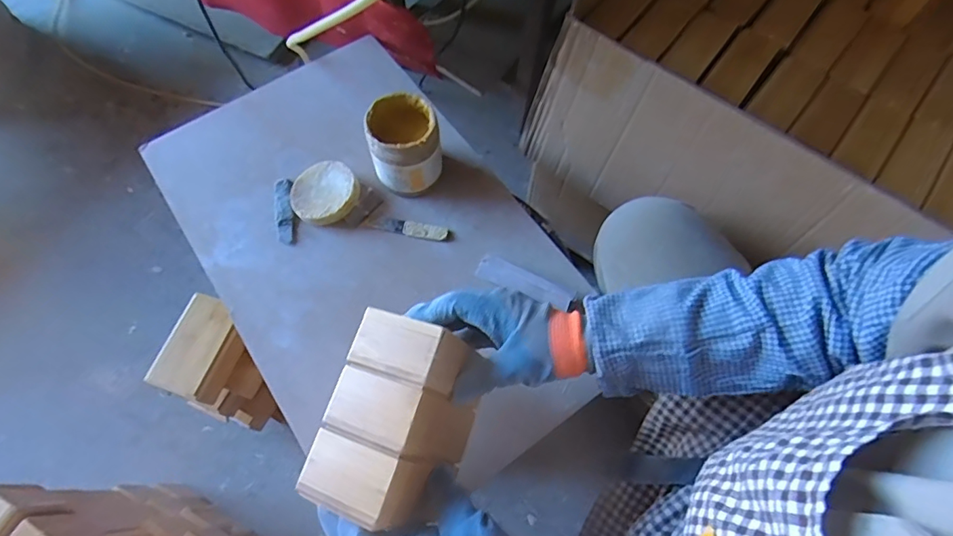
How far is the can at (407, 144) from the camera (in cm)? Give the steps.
Endpoints: (402, 92), (402, 194)
Real span: about 12.4 cm
Apparent span = 194 - 92 = 102 px
Focal length: about 510 px
Distance from the camera = focal length * real span / apparent span = 510 * 12.4 / 102 = 62.0 cm
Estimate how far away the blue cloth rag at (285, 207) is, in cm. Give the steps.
Endpoints: (282, 178), (286, 244)
Real span: about 8.2 cm
Apparent span = sqrt((286 - 282)^2 + (244 - 178)^2) = 66 px
Distance from the camera = focal length * real span / apparent span = 510 * 8.2 / 66 = 63.4 cm
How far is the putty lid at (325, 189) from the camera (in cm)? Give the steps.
Endpoints: (289, 192), (360, 192)
Real span: about 8.7 cm
Apparent span = 360 - 289 = 71 px
Distance from the camera = focal length * real span / apparent span = 510 * 8.7 / 71 = 62.5 cm
